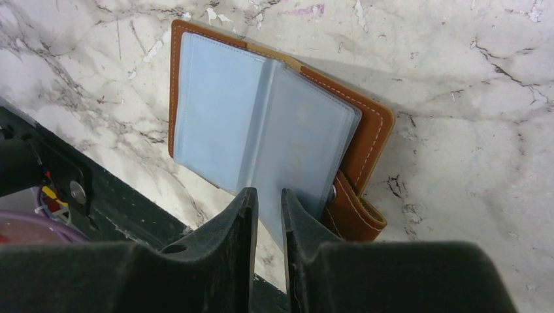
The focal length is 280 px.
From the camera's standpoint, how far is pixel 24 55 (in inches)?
11.90

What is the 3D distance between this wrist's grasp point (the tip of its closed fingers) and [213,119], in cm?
6.3

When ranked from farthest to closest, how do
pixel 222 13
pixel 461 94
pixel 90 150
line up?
pixel 90 150 → pixel 222 13 → pixel 461 94

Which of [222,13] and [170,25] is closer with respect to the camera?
[222,13]

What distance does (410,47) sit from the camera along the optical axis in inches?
5.01

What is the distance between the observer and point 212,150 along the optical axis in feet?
0.610

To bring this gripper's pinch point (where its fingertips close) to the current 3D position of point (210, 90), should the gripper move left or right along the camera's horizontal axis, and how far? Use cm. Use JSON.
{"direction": "left", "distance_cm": 3.6}

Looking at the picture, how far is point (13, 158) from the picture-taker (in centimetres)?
31.9

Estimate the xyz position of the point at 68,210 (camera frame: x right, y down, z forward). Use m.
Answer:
(-0.275, 0.069, 0.368)

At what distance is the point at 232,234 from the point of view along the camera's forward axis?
0.086 m

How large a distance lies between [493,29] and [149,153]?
0.246 m

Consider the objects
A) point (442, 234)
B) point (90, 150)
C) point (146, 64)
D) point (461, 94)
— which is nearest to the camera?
point (461, 94)

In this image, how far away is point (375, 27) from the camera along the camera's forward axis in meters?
0.132

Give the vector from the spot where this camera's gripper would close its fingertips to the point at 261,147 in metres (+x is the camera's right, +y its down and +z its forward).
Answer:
(-0.005, -0.025, 0.015)

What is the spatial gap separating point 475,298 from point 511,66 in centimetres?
12.2

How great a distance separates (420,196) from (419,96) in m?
0.052

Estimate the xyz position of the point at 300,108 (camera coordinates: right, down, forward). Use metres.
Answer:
(0.011, -0.025, 0.145)

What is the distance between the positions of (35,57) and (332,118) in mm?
331

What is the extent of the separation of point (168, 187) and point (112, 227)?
0.431 ft

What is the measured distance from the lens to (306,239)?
79 mm

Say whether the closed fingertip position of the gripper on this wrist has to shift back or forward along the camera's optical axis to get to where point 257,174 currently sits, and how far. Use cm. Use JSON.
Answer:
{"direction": "forward", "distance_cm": 2.2}

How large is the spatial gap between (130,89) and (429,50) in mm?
219

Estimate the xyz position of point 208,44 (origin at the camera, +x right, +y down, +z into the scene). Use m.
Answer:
(-0.041, -0.067, 0.165)

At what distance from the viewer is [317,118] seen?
0.463 ft

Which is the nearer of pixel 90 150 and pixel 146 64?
pixel 146 64

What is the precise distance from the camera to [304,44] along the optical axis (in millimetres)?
151
